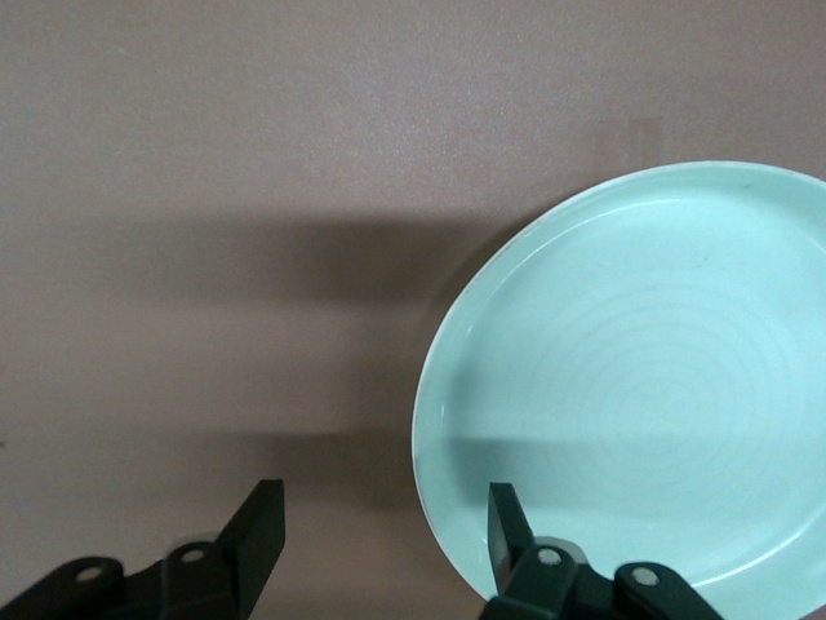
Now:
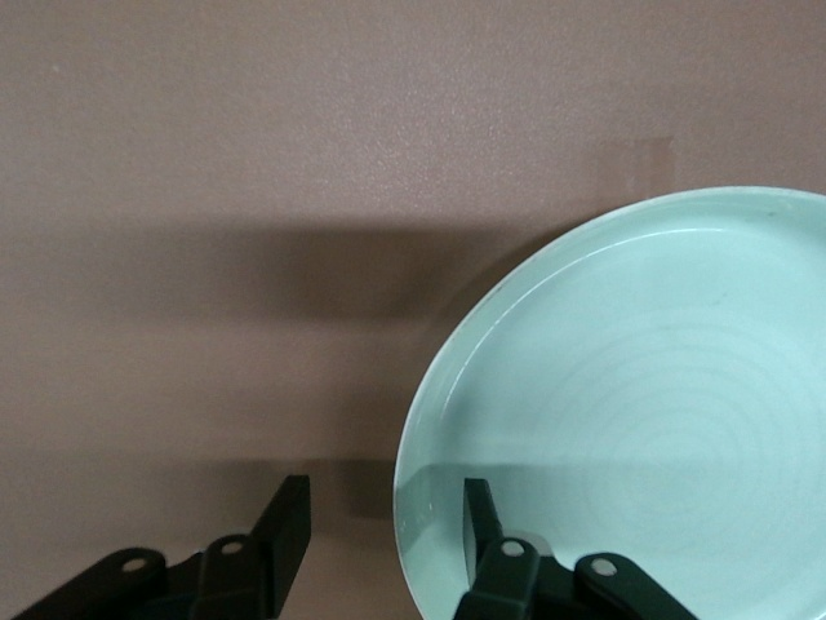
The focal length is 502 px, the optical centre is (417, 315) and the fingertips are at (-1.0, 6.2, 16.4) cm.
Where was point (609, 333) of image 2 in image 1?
[603, 292]
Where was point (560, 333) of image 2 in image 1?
[555, 296]
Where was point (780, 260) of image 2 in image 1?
[754, 228]
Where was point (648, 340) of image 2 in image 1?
[637, 298]
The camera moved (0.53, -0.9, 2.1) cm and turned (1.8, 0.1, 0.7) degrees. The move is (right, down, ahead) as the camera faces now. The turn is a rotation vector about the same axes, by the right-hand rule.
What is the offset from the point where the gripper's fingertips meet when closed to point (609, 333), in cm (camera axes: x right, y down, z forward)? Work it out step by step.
Match in image 1: (603, 292)
Lens distortion: small
Corrected for the turn = (603, 292) rotated by (-1.8, -0.1, -0.7) degrees = (602, 306)
Disparity in y = 306 - 333 = -27 px
Pixels from centre = 306 - 315 = -9 px
Depth = (focal length · move down - pixels from centre · move ahead) / disparity = (502 · (-0.9) - (-9) · 2.1) / (-27) = (-451.8 - (-18.9)) / (-27) = -432.9 / (-27) = 16.0 cm
Right of the camera = (x - centre x) · depth / focal length = (609 - 417) · 16.0 / 502 = 6.1 cm
Down from the camera = (y - centre y) · depth / focal length = (333 - 315) · 16.0 / 502 = 0.6 cm
From the fingertips = (right, down, depth) - fingertips = (6.1, 0.6, 16.0) - (-1.0, 6.2, 16.4) = (7.1, -5.6, -0.4) cm
Between the fingers? no
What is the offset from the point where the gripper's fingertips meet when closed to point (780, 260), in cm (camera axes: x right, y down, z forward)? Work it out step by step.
Match in image 1: (754, 228)
Lens distortion: small
Corrected for the turn = (754, 228) rotated by (-1.8, -0.1, -0.7) degrees = (750, 240)
Disparity in x = 750 - 780 = -30 px
Pixels from centre = 750 - 417 = 333 px
Depth = (focal length · move right - pixels from centre · move ahead) / disparity = (502 · 0.53 - 333 · 2.1) / (-30) = (266.06 - 699.3) / (-30) = -433.24 / (-30) = 14.4 cm
Right of the camera ≈ 10.6 cm
Down from the camera ≈ -1.6 cm
From the fingertips = (right, down, depth) - fingertips = (10.6, -1.6, 14.4) - (-1.0, 6.2, 16.4) = (11.6, -7.8, -2.0) cm
Between the fingers? no
